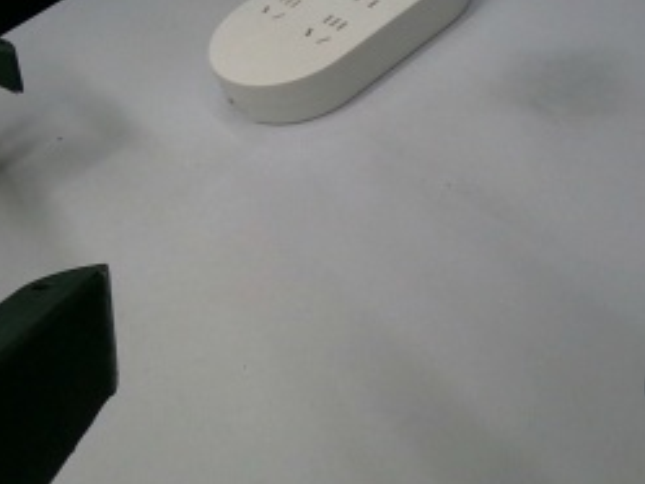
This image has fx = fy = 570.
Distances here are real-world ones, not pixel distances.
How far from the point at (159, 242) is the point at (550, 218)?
19.2 centimeters or so.

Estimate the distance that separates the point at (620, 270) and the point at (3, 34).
It comes to 55.6 centimeters.

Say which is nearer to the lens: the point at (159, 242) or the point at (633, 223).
Looks like the point at (633, 223).

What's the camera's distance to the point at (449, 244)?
The point at (449, 244) sits about 24.8 centimeters away.

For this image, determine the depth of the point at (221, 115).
About 34.5 centimeters.

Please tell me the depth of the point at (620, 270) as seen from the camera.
22.0 centimeters from the camera.

